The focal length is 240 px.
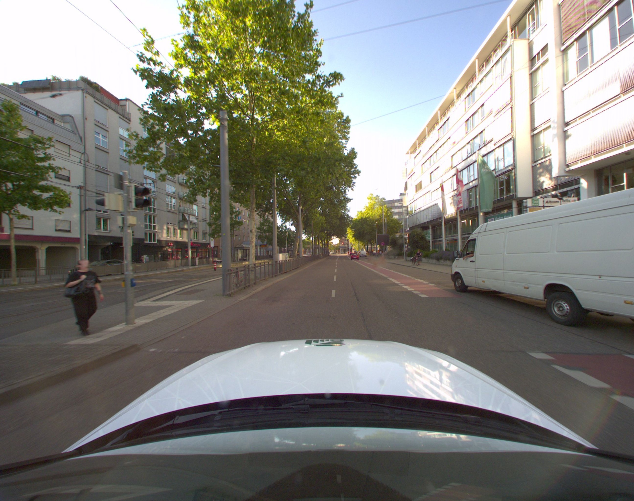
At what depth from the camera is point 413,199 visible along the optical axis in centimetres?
5451

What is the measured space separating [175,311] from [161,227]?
135 ft

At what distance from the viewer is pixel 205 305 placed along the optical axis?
7088mm

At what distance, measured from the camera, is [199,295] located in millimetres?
8724

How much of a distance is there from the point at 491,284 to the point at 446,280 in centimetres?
492

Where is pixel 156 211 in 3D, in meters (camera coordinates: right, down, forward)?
(-27.17, -6.12, 39.14)

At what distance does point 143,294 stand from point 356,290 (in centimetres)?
867

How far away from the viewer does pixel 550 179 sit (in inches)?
877

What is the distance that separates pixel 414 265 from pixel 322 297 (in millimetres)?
20380

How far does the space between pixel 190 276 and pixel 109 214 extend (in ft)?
76.2

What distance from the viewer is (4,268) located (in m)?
27.5

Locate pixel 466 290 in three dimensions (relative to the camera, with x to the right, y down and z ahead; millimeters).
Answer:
(5207, 1461, 8519)

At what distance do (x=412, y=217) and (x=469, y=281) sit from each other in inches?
2022

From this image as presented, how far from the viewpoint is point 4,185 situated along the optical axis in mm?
12810

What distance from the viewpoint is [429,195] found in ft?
151

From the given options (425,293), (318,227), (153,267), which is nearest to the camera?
(425,293)

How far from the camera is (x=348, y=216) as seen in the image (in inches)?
2415

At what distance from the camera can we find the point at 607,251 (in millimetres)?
4142

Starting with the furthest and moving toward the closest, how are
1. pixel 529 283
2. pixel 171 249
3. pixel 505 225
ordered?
pixel 171 249, pixel 505 225, pixel 529 283

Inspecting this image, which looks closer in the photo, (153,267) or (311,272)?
(311,272)

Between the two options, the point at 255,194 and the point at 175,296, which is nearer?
the point at 175,296

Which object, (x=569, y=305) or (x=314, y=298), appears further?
(x=314, y=298)

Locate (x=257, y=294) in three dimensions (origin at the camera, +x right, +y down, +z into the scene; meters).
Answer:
(-2.33, 1.64, 8.61)
